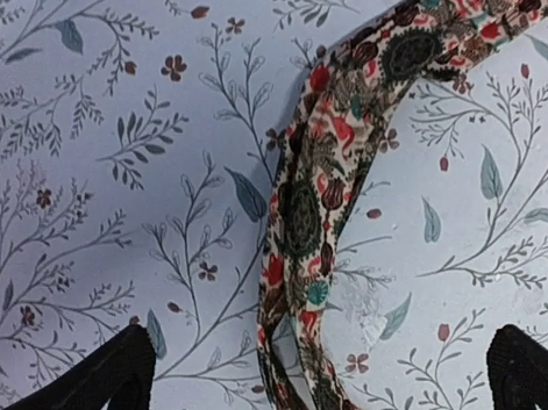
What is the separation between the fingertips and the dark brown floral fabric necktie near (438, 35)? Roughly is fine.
About 18cm
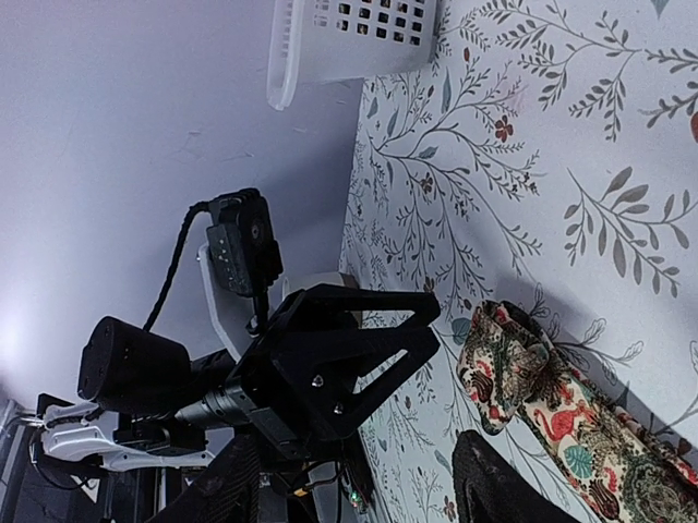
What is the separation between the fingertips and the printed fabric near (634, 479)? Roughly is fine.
About 10cm
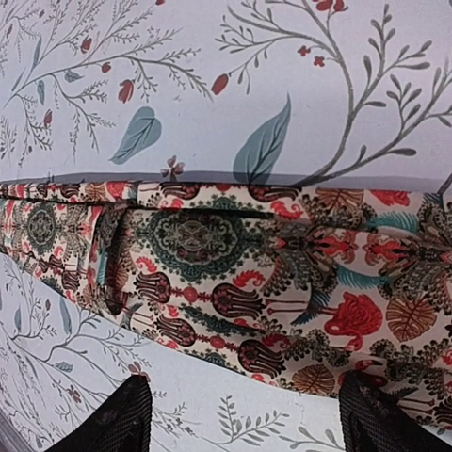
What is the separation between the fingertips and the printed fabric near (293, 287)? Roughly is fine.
About 4cm
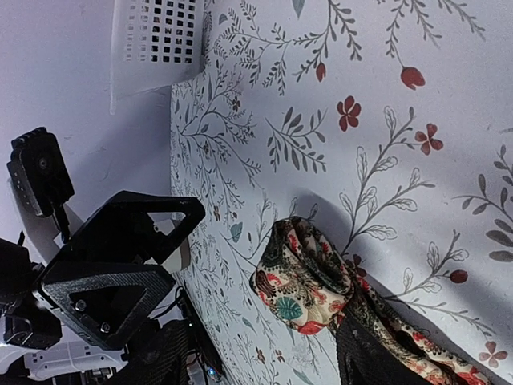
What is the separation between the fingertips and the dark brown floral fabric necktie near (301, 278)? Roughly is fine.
About 4cm
